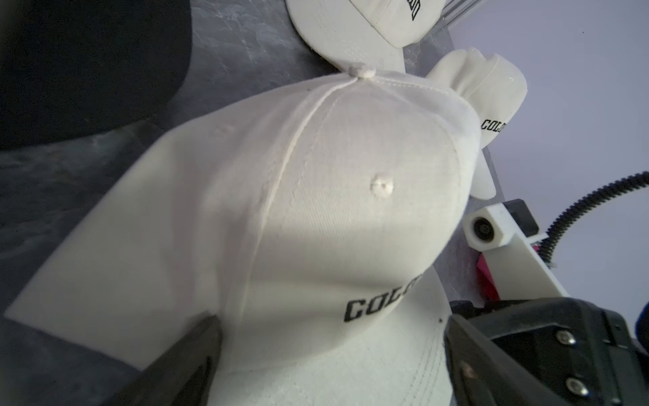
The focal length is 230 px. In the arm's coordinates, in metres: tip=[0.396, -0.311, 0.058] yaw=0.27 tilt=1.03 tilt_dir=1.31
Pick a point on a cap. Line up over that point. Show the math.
Cap: pixel (264, 222)
Where the gripper would land: (280, 320)
Error right in the image ~ -0.039 m
Error up in the image ~ 0.033 m
Image right, in the arm's axes = (cos(yaw), sin(yaw)) = (cos(0.27), sin(0.27)) = (0.964, 0.267)
Image up, in the arm's axes = (-sin(yaw), cos(yaw)) = (-0.267, 0.964)
Move = error right * image right + error up * image up = -0.039 * (0.964, 0.267) + 0.033 * (-0.267, 0.964) = (-0.046, 0.021) m
Goal = tip + move = (0.396, -0.311) + (-0.046, 0.021) = (0.350, -0.290) m
Distance to move = sqrt((-0.046)**2 + 0.021**2) = 0.051 m
Lined up before the move (within 0.02 m)? 0.051 >= 0.02, so no
